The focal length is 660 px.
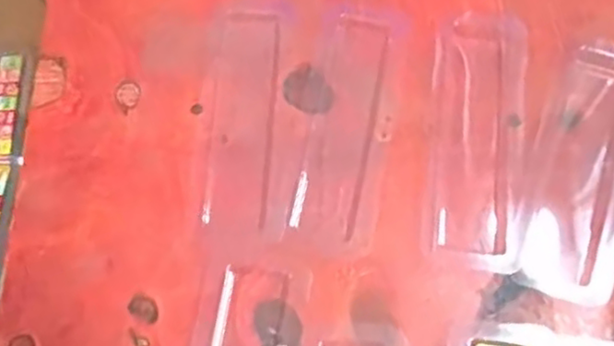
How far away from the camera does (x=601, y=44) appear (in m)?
0.355

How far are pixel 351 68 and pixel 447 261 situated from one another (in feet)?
0.372

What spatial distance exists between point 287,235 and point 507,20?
0.170 metres

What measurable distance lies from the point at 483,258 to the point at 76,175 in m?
0.201

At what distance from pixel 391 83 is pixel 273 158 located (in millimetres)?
75

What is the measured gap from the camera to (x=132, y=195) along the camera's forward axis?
32.3 centimetres

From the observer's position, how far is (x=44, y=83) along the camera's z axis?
1.131 ft

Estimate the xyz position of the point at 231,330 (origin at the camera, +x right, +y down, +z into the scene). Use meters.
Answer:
(-0.034, 0.071, 0.295)

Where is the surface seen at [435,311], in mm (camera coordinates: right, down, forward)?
(58, 62, 299)

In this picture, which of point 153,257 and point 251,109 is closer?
point 153,257

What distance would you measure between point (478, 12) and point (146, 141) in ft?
0.631

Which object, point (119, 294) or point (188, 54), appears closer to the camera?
point (119, 294)

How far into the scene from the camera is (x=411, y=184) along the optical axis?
323mm

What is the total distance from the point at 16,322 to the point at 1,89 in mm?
502

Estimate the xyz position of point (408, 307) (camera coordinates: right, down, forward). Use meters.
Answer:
(0.046, 0.061, 0.300)

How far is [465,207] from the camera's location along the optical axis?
12.54 inches

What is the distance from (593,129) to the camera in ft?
1.106

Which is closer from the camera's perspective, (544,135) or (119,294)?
(119,294)

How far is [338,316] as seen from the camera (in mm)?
297

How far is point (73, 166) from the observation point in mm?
328

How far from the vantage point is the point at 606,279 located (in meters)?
0.300
